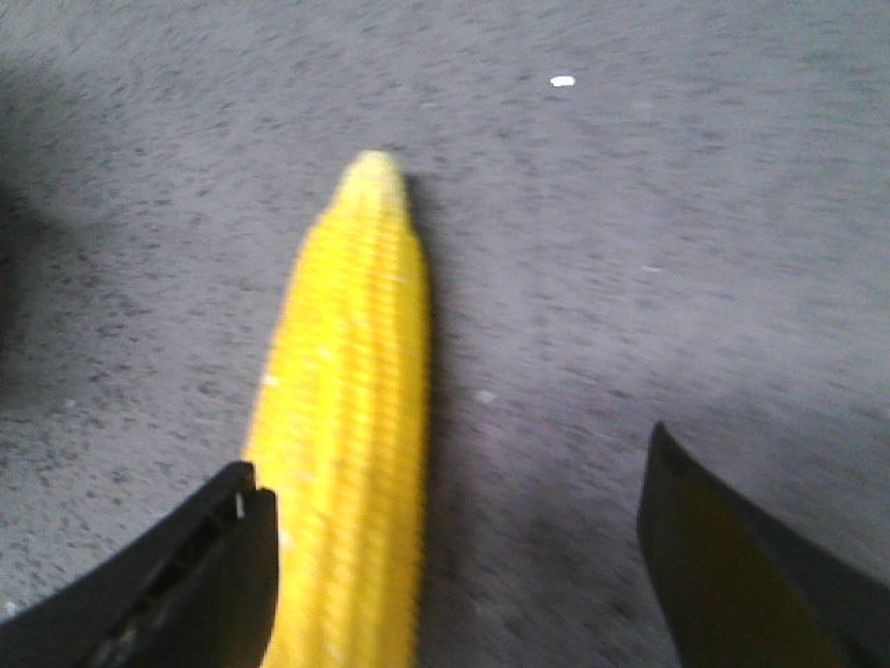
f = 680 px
would 3 centimeters of forward travel leave the gripper short of the yellow corn
A) No
B) Yes
B)
Do we move right or left to line up with the yellow corn?
A) left
B) right
A)
